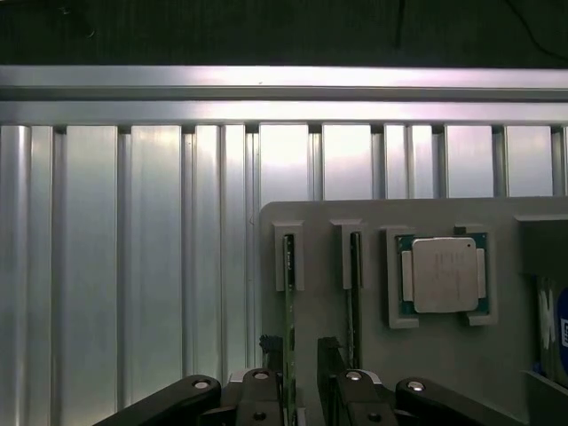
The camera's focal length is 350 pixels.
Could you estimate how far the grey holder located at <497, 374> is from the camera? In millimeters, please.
About 212 mm.
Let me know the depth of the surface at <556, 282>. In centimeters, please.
That's 19.5 cm.
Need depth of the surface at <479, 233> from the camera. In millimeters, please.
I'd estimate 204 mm.
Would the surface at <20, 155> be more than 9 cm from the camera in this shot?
Yes
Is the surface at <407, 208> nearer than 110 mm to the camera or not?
No
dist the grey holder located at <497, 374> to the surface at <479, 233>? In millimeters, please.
They're about 88 mm apart.
